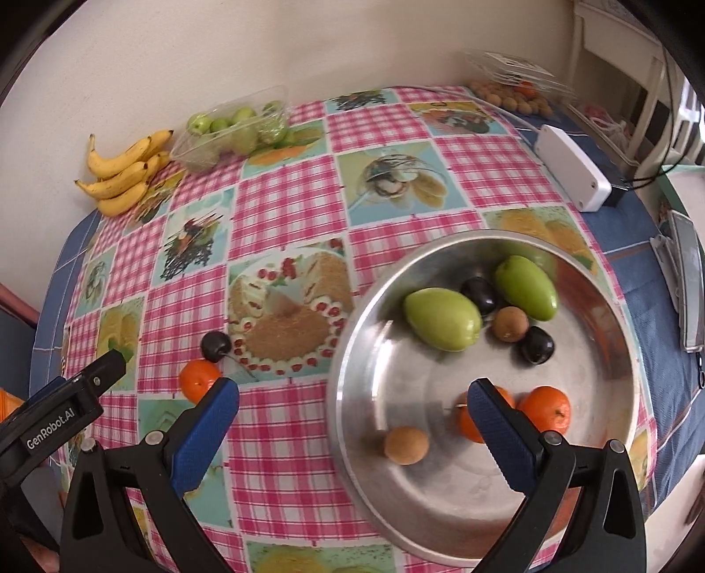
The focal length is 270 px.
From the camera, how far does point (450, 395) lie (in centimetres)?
16.6

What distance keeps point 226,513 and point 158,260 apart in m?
0.288

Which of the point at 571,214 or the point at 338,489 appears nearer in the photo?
the point at 338,489

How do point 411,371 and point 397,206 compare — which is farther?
point 397,206

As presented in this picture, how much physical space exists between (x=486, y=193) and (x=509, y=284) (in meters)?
0.118

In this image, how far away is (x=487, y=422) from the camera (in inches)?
3.38

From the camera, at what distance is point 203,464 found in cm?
6.9

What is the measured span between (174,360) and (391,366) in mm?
198

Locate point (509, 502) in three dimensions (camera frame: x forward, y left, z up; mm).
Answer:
(124, -109, -138)

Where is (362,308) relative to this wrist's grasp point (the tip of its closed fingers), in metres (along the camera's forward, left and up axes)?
(0.038, -0.006, 0.033)

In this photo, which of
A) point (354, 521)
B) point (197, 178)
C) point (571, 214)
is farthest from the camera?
point (197, 178)

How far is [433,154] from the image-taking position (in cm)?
25.9

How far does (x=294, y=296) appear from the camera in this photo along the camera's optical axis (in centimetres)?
21.6

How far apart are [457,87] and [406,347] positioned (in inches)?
17.93

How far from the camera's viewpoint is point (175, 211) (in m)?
0.300

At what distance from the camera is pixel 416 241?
21.7 centimetres

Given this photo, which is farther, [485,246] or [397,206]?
[397,206]

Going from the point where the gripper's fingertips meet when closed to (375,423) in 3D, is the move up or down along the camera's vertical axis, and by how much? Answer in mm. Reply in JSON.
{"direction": "down", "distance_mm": 42}

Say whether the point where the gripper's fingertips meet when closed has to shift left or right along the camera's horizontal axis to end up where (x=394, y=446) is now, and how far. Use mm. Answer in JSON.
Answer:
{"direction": "right", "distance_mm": 25}

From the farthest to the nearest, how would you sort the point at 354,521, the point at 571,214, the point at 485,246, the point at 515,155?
the point at 515,155 > the point at 571,214 > the point at 485,246 > the point at 354,521

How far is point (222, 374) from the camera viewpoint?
19.3 cm

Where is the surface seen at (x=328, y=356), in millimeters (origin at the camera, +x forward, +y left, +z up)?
(192, 17, -39)

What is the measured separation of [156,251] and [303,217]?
0.684 ft

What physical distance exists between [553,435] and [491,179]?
260 mm

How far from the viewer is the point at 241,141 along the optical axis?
291 mm

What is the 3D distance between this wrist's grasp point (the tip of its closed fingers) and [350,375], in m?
0.030

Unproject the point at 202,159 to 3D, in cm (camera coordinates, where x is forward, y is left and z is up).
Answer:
(29.3, 20.5, 19.8)
